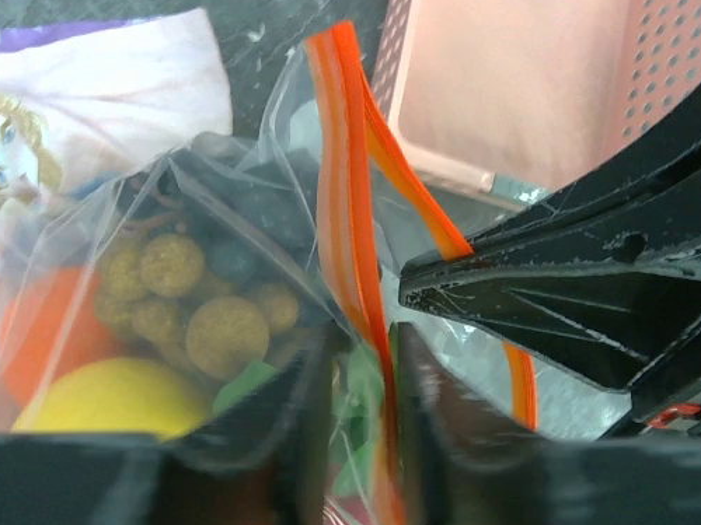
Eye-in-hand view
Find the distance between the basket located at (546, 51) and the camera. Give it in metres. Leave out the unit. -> 0.397
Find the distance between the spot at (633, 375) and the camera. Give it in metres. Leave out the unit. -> 0.162
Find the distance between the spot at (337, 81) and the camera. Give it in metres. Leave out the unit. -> 0.130
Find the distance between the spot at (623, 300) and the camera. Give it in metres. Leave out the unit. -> 0.155
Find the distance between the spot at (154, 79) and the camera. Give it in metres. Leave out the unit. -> 0.302
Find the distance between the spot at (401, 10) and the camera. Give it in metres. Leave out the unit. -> 0.309
